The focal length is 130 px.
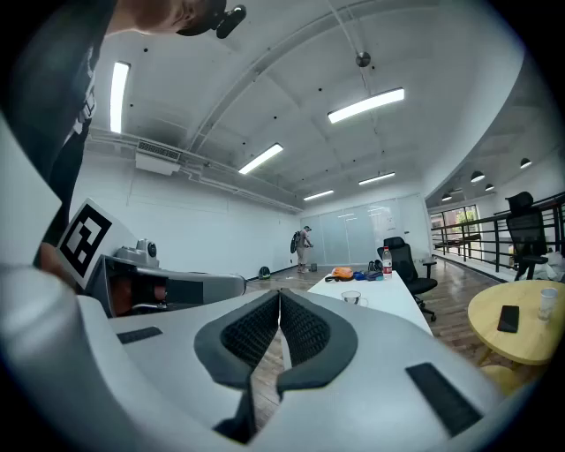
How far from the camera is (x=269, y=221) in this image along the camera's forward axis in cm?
535.1

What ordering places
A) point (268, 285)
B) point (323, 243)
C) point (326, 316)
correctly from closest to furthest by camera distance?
point (326, 316)
point (268, 285)
point (323, 243)

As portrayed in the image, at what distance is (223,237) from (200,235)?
0.684 metres

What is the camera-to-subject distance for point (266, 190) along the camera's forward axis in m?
4.882

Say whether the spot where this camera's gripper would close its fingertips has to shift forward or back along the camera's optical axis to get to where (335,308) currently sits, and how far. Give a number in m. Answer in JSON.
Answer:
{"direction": "back", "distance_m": 0.036}

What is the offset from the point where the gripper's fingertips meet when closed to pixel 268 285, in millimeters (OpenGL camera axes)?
(-308, -1712, -3539)

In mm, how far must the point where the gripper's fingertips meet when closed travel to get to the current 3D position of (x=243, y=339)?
48

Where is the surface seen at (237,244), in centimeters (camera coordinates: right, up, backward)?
(-134.9, -62.1, -408.4)

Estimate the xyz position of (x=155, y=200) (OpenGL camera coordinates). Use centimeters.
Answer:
(-299.4, 57.3, -251.5)

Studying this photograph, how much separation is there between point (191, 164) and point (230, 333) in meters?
3.751

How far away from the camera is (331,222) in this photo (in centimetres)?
568.1

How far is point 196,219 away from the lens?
3.265 metres

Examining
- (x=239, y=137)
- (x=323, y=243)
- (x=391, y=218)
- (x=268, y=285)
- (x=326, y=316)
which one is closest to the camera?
(x=326, y=316)

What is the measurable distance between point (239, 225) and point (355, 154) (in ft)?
14.919

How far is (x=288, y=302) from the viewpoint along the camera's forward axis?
0.091 m

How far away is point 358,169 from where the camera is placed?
4580 mm

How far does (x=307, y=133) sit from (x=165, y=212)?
13.389ft

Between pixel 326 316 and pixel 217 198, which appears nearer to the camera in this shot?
pixel 326 316

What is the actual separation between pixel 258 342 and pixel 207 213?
4023mm

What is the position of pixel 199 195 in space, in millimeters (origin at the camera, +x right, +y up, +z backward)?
(-2261, 822, -3418)

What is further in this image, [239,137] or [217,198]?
[217,198]

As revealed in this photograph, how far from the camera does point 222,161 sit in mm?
3696

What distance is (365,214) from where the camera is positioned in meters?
4.844

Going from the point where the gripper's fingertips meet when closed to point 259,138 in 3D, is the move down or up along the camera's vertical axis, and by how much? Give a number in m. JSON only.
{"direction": "up", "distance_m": 2.264}

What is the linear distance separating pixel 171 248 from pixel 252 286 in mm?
2375

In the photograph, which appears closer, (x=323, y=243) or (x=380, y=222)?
(x=380, y=222)

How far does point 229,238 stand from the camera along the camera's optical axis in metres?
3.925
